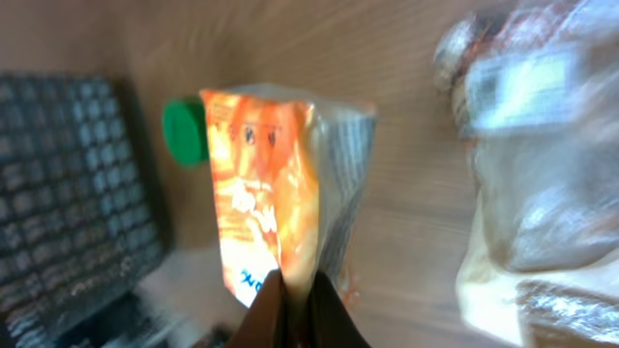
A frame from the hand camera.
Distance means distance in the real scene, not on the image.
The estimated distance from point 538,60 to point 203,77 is 35 cm.
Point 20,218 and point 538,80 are 56 cm apart.
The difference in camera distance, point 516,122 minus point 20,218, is -23 cm.
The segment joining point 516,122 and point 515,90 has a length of 2 cm.
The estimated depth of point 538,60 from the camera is 16 cm.
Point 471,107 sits 19 cm from the camera.
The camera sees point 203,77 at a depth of 40 cm.
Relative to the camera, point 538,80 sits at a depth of 16 cm.
